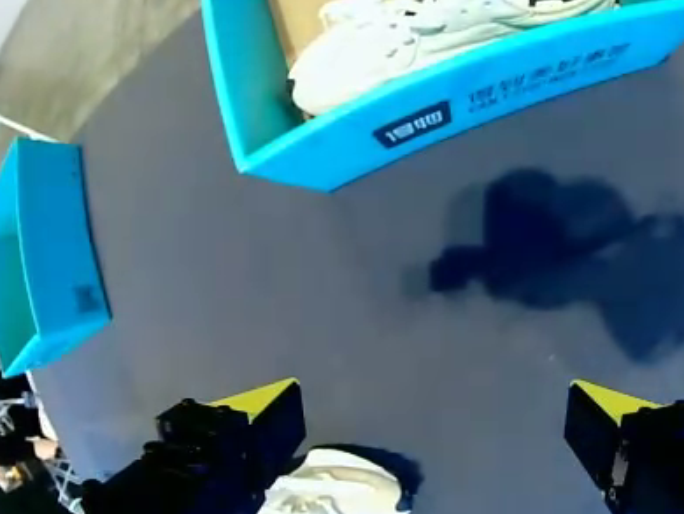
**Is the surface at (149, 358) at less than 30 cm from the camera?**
No

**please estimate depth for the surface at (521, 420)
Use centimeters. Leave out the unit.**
30.4

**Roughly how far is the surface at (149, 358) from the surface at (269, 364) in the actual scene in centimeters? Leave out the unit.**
21.3

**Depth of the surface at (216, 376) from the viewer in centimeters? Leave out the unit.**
42.1

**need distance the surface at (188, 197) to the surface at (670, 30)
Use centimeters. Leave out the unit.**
50.5

